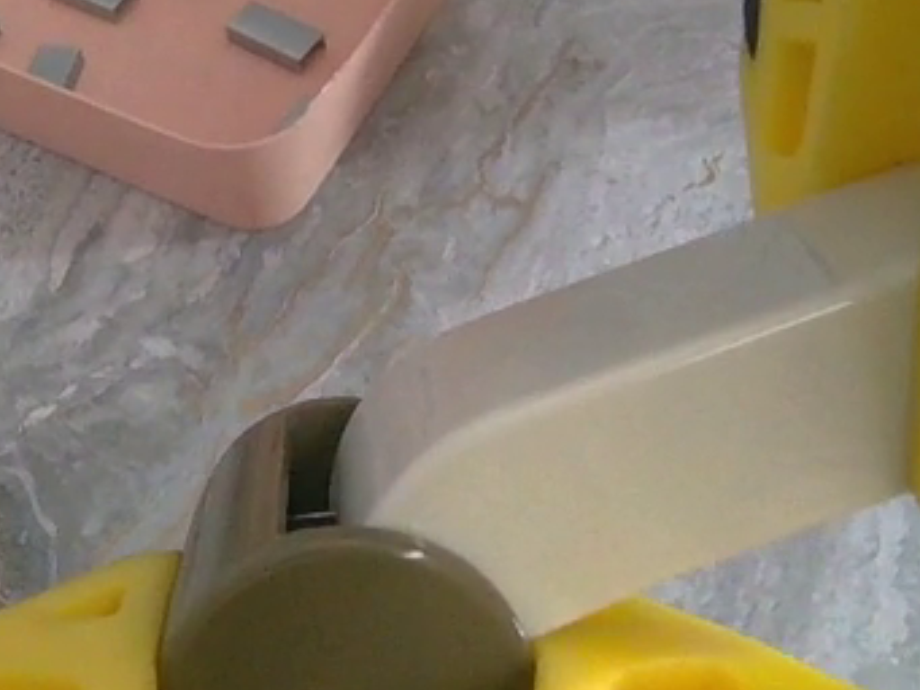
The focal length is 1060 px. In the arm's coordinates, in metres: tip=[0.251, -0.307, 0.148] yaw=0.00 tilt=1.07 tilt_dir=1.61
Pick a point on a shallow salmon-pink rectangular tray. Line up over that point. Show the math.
Shallow salmon-pink rectangular tray: pixel (376, 39)
Going straight down, the gripper lands at: (335, 626)
Offset right in the picture: about 0.004 m
Offset up in the picture: about 0.161 m
Picture right, in the arm's axes = (cos(yaw), sin(yaw)) = (cos(0.00), sin(0.00)) = (1.000, 0.000)
Picture up, in the arm's axes = (-sin(yaw), cos(yaw)) = (0.000, 1.000)
Move = offset right * picture right + offset up * picture up = 0.004 * (1.000, 0.000) + 0.161 * (0.000, 1.000) = (0.004, 0.161) m
Target = tip + move = (0.251, -0.307) + (0.004, 0.161) = (0.255, -0.146) m
Length of the move = sqrt(0.004^2 + 0.161^2) = 0.161 m
Already lined up (within 0.02 m)? 0.161 >= 0.02, so no
